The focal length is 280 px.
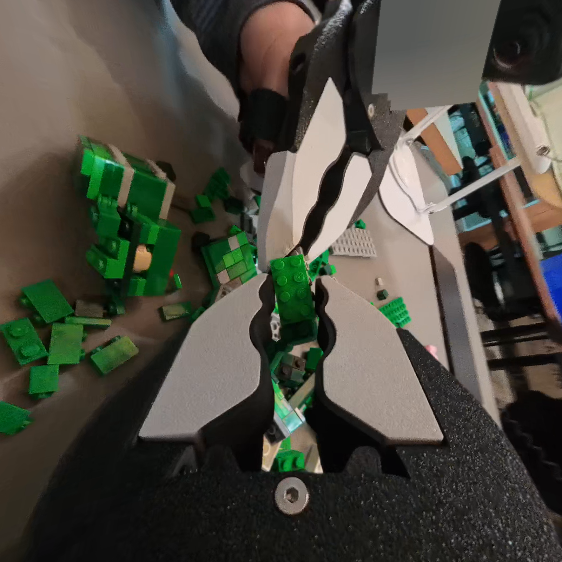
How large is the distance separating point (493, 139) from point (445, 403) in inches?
95.14

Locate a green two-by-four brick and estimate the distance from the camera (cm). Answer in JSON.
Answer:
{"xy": [292, 291], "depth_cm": 13.0}

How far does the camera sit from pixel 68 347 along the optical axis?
11.4 cm

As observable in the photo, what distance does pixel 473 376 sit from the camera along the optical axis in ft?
1.360

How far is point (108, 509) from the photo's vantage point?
0.049 meters

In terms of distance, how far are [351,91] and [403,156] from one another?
0.432 m

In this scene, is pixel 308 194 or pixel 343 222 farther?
pixel 343 222

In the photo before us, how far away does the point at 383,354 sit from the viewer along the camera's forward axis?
8.1 centimetres

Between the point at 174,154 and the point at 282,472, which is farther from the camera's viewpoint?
the point at 174,154

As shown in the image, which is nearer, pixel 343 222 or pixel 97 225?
pixel 97 225

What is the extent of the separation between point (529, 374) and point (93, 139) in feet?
13.900

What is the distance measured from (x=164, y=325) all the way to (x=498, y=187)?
226.1cm

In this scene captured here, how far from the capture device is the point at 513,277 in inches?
58.19

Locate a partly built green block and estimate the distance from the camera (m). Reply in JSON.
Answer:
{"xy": [128, 218], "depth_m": 0.114}

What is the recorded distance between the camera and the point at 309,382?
188 millimetres

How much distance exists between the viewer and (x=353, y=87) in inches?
5.71

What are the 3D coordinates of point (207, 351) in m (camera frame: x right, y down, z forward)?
(-0.021, 0.021, 0.084)

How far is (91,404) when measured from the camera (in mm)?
118

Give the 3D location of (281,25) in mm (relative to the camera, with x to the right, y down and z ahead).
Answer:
(1, -133, 158)
